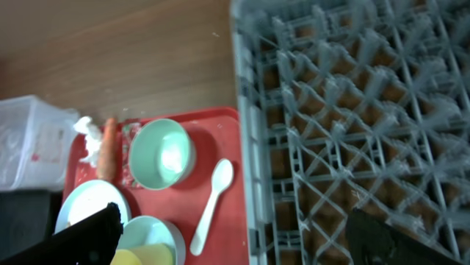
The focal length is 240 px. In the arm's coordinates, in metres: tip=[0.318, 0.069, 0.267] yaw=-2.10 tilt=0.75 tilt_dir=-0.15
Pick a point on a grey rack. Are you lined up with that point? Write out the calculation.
Grey rack: at (353, 66)
Going straight down, the gripper lands at: (294, 201)
Offset right in the picture ≈ 0.099 m
Offset up in the picture ≈ 0.196 m
Picture right, in the arm's axes = (cos(yaw), sin(yaw)) = (cos(-2.10), sin(-2.10)) = (-0.505, -0.863)
Picture up, in the arm's axes = (-sin(yaw), cos(yaw)) = (0.863, -0.505)
Move = offset right · picture right + offset up · picture up = 0.099 · (-0.505, -0.863) + 0.196 · (0.863, -0.505) = (0.119, -0.184) m
Goal = tip + move = (0.318, 0.069) + (0.119, -0.184) = (0.437, -0.115) m
Length of the move = √(0.119² + (-0.184)²) = 0.219 m
Lined up (within 0.02 m)? 0.219 ≥ 0.02, so no
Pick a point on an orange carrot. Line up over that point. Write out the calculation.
Orange carrot: at (106, 159)
Going straight down, the gripper lands at: (294, 201)
Offset right in the picture ≈ -0.340 m
Offset up in the picture ≈ 0.070 m
Picture right, in the arm's axes = (cos(yaw), sin(yaw)) = (cos(-2.10), sin(-2.10)) = (-0.505, -0.863)
Picture up, in the arm's axes = (-sin(yaw), cos(yaw)) = (0.863, -0.505)
Move = offset right · picture right + offset up · picture up = -0.340 · (-0.505, -0.863) + 0.070 · (0.863, -0.505) = (0.232, 0.258) m
Goal = tip + move = (0.318, 0.069) + (0.232, 0.258) = (0.550, 0.327) m
Length of the move = √(0.232² + 0.258²) = 0.347 m
Lined up before the move (within 0.02 m)? 0.347 ≥ 0.02, so no
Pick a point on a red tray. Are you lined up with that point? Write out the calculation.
Red tray: at (175, 205)
Going straight down, the gripper lands at: (294, 201)
Offset right in the picture ≈ -0.201 m
Offset up in the picture ≈ -0.011 m
Picture right, in the arm's axes = (cos(yaw), sin(yaw)) = (cos(-2.10), sin(-2.10)) = (-0.505, -0.863)
Picture up, in the arm's axes = (-sin(yaw), cos(yaw)) = (0.863, -0.505)
Move = offset right · picture right + offset up · picture up = -0.201 · (-0.505, -0.863) + (-0.011) · (0.863, -0.505) = (0.092, 0.179) m
Goal = tip + move = (0.318, 0.069) + (0.092, 0.179) = (0.410, 0.248) m
Length of the move = √(0.092² + 0.179²) = 0.201 m
Lined up (within 0.02 m)? 0.201 ≥ 0.02, so no
